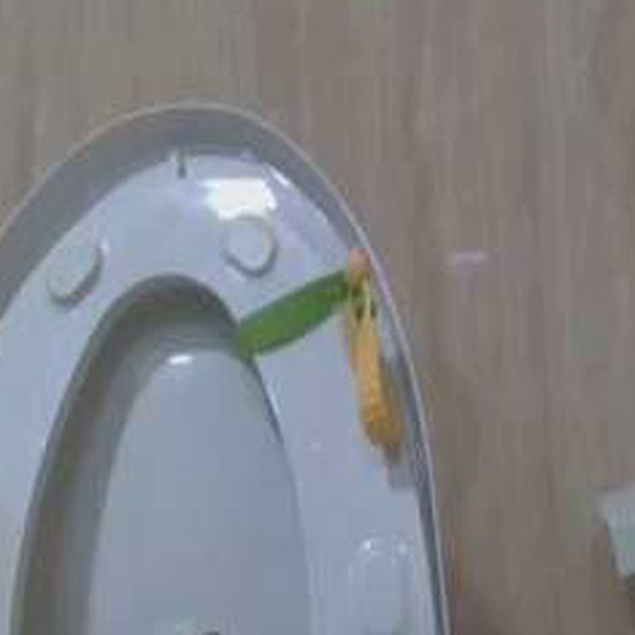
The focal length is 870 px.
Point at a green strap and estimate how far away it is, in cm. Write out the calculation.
Position in the image: (298, 312)
Opposite edges: (238, 343), (347, 289)
Size in pixels = sqrt((347 - 238)^2 + (343 - 289)^2) = 122 px
Actual size: about 8.2 cm
Distance = focal length * actual size / size in pixels = 870 * 8.2 / 122 = 58.5 cm
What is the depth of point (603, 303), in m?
0.89
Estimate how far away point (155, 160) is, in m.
0.69
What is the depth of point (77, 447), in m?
0.64
